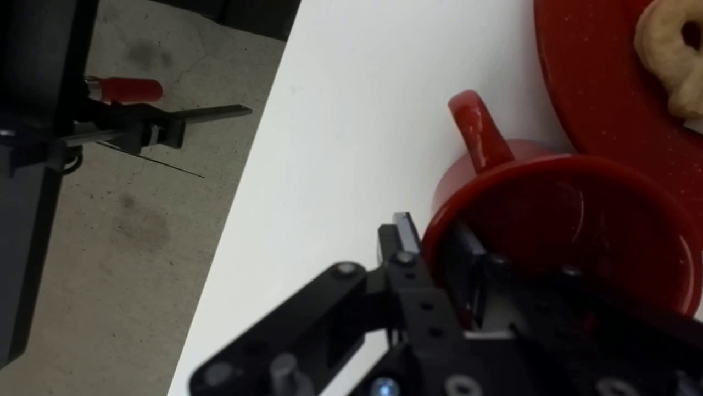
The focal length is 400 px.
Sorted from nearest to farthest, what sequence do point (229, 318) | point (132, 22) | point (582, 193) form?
1. point (582, 193)
2. point (229, 318)
3. point (132, 22)

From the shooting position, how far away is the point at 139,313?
169.1 centimetres

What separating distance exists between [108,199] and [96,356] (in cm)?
76.4

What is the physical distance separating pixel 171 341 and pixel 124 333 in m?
0.216

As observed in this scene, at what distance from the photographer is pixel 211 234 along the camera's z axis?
1.505 metres

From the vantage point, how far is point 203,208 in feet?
4.843

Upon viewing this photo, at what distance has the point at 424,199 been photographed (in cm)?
23.4

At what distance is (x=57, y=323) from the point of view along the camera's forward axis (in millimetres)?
1789

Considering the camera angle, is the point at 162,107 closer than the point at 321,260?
No

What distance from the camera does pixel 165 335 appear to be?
1701mm

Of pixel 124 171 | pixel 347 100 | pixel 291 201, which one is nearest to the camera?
pixel 347 100

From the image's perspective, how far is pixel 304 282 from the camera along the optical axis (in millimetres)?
265

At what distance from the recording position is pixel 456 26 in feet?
0.675

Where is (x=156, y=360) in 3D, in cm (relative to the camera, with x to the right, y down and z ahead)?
(-84.4, 70.1, 174.8)

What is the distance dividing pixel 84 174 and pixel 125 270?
413 mm

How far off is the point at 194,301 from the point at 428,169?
5.278 feet

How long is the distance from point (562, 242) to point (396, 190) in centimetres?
9.2

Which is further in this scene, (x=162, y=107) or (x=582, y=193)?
(x=162, y=107)

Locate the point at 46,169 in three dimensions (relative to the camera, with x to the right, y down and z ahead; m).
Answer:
(-0.191, -0.019, 0.253)

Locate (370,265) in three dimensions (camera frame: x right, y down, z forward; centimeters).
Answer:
(1.2, 4.2, 25.2)

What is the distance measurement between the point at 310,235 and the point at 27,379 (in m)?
2.410

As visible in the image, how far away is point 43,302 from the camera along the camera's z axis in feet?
5.828

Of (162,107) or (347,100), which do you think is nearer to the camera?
(347,100)
